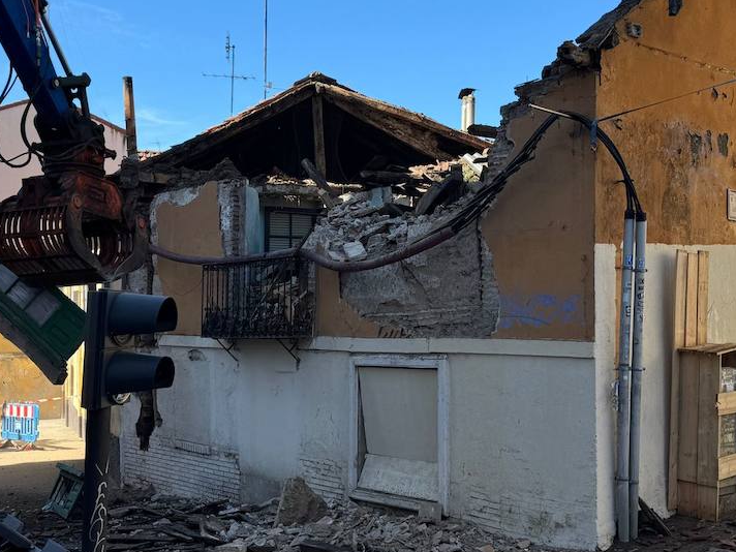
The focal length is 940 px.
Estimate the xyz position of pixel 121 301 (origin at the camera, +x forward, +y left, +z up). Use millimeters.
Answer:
(3570, 937, -96)

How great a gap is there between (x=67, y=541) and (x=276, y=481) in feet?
8.11

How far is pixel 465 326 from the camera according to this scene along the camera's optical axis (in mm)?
9106

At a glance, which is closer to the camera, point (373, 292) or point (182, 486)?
point (373, 292)

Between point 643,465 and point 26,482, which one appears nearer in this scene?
point 643,465

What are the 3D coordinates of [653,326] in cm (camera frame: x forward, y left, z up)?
(879, -264, -46)

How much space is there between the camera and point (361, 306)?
10263 mm

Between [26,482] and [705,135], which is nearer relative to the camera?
[705,135]

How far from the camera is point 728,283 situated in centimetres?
995

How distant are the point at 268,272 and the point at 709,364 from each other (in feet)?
16.7

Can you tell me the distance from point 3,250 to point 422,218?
14.1 ft

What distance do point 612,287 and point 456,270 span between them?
159cm

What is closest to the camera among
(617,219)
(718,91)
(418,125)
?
(617,219)

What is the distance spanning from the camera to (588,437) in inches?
318

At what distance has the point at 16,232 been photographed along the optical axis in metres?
9.27

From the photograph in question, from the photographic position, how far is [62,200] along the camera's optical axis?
9150 millimetres

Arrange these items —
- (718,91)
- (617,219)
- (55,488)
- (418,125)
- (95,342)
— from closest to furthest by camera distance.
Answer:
(95,342) < (617,219) < (718,91) < (55,488) < (418,125)

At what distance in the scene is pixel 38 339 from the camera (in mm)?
9759

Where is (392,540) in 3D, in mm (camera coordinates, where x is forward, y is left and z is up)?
(8974, -228, -2499)

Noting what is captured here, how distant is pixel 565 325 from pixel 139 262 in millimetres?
7116

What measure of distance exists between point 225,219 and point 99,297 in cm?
875

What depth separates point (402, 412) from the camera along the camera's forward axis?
9.82m

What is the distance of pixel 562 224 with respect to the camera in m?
8.38
